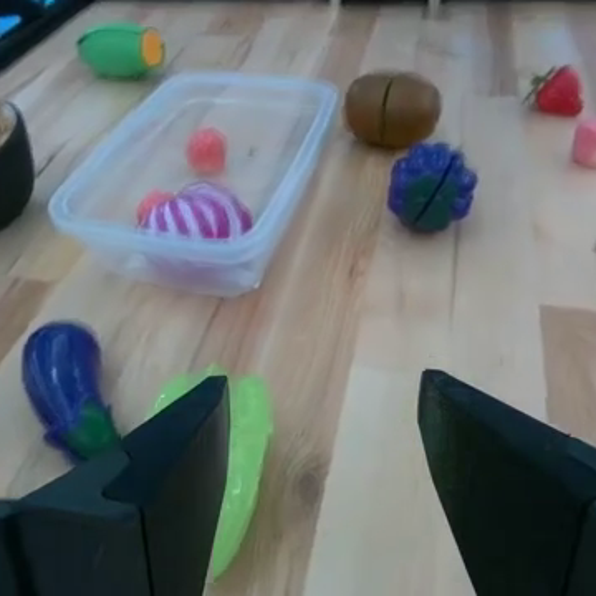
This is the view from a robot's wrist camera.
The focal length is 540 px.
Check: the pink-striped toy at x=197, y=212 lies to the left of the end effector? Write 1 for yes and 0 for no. 1
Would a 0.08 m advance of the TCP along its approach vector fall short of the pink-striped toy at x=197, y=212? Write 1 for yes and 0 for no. 1
